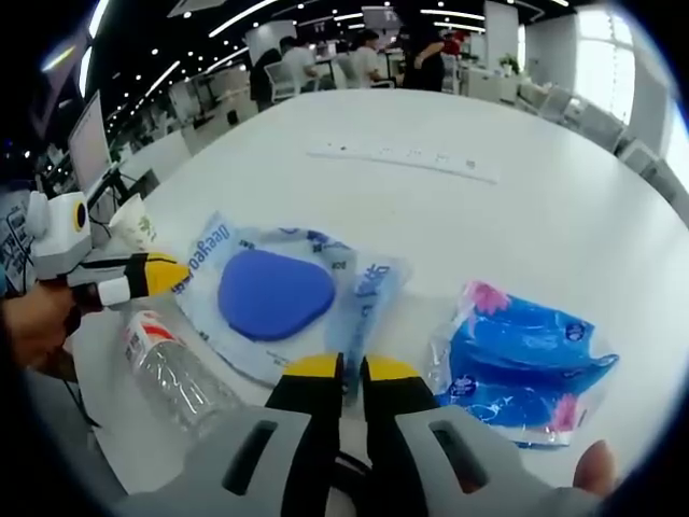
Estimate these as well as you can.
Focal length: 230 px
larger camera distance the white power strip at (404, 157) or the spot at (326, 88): spot at (326, 88)
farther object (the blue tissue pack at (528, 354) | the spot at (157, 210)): spot at (157, 210)
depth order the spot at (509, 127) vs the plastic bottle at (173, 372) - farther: spot at (509, 127)
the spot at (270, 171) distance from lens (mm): 328
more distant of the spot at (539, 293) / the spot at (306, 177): spot at (306, 177)
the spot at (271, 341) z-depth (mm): 142
